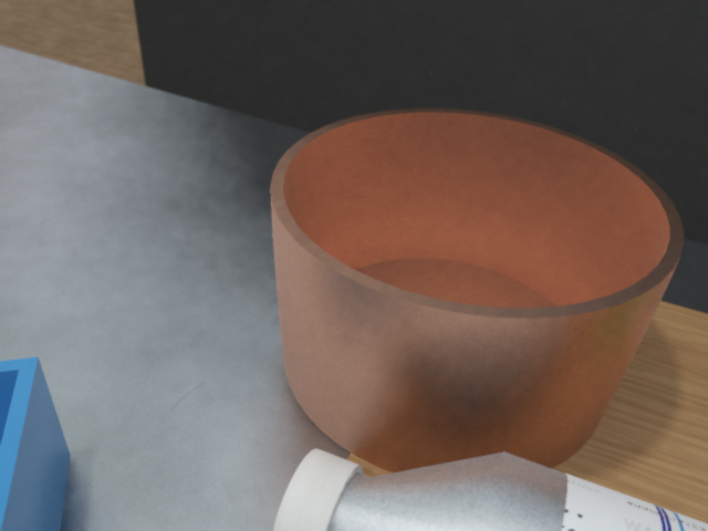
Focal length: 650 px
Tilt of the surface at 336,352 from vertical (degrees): 2
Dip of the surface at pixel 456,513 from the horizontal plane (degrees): 31
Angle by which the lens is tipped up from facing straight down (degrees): 54
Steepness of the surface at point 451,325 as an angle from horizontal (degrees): 89
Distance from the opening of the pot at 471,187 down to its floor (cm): 7.6
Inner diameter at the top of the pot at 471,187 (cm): 13.3
